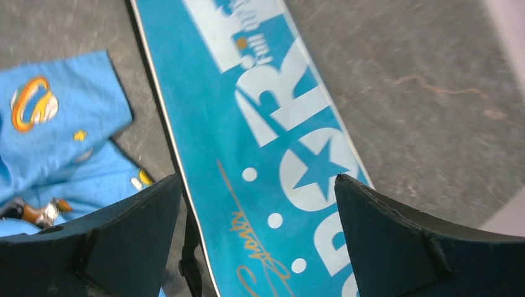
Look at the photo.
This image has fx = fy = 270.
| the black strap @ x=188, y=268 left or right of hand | left |
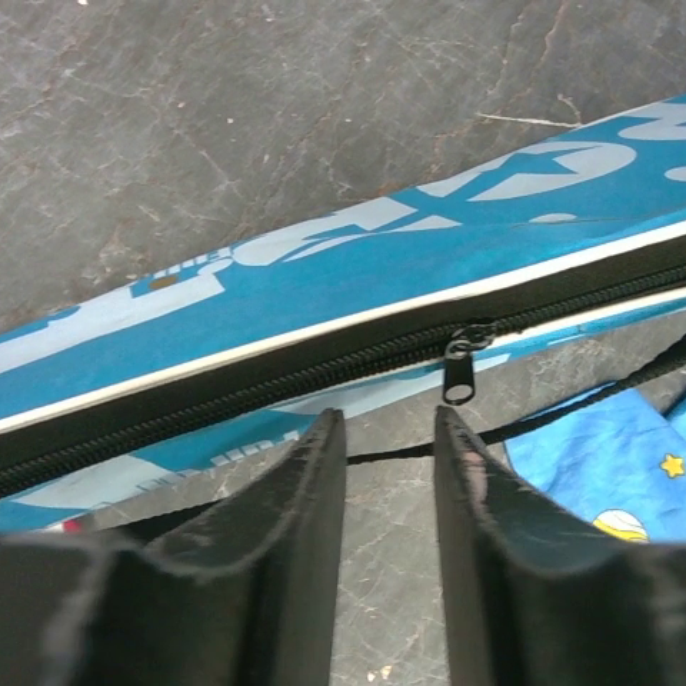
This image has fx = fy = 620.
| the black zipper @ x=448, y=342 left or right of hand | right |
